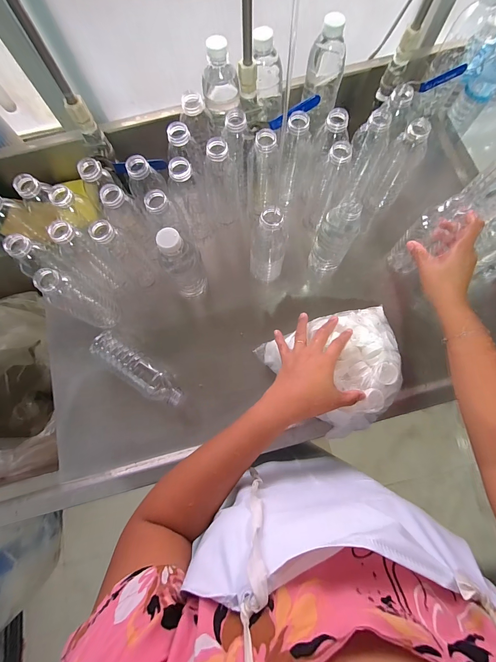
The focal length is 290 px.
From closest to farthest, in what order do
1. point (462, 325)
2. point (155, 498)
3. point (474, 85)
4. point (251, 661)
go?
1. point (251, 661)
2. point (155, 498)
3. point (462, 325)
4. point (474, 85)

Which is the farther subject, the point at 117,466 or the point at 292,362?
the point at 117,466

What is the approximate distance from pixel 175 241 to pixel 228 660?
38.6 cm

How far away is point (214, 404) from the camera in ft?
1.654

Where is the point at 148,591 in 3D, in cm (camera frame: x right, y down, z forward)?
(-8.0, 20.9, 23.4)

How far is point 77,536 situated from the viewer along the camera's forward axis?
4.278 feet

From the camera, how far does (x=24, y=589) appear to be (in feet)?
3.599

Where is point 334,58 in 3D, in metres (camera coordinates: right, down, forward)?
(0.136, -0.428, 0.457)

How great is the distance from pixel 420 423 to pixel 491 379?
104.0 centimetres

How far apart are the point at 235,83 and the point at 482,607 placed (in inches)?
25.59

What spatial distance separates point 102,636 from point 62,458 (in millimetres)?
363

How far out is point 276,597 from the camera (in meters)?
0.199

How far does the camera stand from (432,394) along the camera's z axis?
53.0cm

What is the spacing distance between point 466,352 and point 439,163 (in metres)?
0.505

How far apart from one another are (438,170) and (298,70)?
1.237 feet

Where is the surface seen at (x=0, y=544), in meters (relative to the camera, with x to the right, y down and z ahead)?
(-0.837, 0.724, 0.984)

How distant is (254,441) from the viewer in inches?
13.70

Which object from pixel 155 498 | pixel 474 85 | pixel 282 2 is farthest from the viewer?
pixel 474 85

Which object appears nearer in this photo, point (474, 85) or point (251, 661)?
point (251, 661)

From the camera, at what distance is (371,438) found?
1306 millimetres

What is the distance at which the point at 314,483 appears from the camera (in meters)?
0.346

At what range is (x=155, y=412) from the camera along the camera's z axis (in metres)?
0.511

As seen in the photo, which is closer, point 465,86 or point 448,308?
point 448,308
